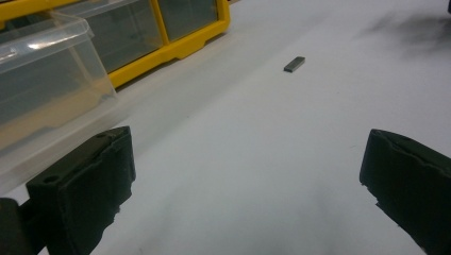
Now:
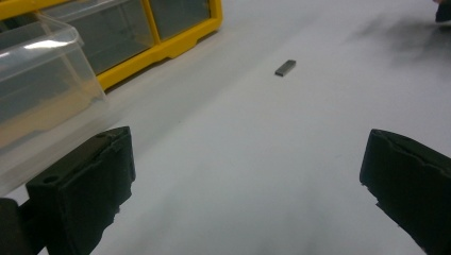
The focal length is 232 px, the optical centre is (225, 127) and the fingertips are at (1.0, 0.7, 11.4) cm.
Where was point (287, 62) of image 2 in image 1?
[295, 59]
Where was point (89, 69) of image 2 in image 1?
[101, 66]
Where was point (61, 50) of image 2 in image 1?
[70, 41]
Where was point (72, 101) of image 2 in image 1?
[82, 96]
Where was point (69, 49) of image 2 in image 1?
[79, 40]
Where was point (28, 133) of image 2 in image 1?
[37, 128]
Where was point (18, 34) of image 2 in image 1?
[28, 30]
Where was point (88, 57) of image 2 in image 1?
[99, 57]
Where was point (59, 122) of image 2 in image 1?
[68, 118]
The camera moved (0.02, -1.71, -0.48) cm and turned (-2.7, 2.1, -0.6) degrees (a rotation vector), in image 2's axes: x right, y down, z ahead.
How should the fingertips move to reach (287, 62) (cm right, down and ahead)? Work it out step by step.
Match in image 1: (295, 59)
Lens distortion: small
With the camera's turn undone = (295, 59) rotated by (2.7, -2.1, 0.6) degrees = (288, 48)
Disparity in y = 48 − 62 = -14 px
Pixels from centre = 48 − 127 = -79 px
Depth = (focal length × move down − pixels from centre × move ahead) ÷ disparity = (232 × (-1.71) − (-79) × (-0.48)) ÷ (-14) = (-396.72 − 37.92) ÷ (-14) = -434.64 ÷ (-14) = 31.0 cm
Right of the camera = (x − centre x) × depth ÷ focal length = (287 − 225) × 31.0 ÷ 232 = 8.3 cm
Down from the camera = (y − centre y) × depth ÷ focal length = (62 − 127) × 31.0 ÷ 232 = -8.7 cm
From the fingertips = (right, down, depth) − fingertips = (8.3, -8.7, 31.0) − (1.0, 0.7, 11.4) = (7.3, -9.4, 19.6) cm
Between the fingers? no
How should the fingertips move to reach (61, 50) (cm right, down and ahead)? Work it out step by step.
Match in image 1: (70, 41)
Lens distortion: small
With the camera's turn undone = (70, 41) rotated by (2.7, -2.1, 0.6) degrees = (55, 24)
Disparity in y = 24 − 50 = -26 px
Pixels from centre = 24 − 127 = -103 px
Depth = (focal length × move down − pixels from centre × move ahead) ÷ disparity = (232 × (-1.71) − (-103) × (-0.48)) ÷ (-26) = (-396.72 − 49.44) ÷ (-26) = -446.16 ÷ (-26) = 17.2 cm
Right of the camera ≈ -12.4 cm
Down from the camera ≈ -5.8 cm
From the fingertips = (right, down, depth) − fingertips = (-12.4, -5.8, 17.2) − (1.0, 0.7, 11.4) = (-13.4, -6.5, 5.8) cm
Between the fingers? no
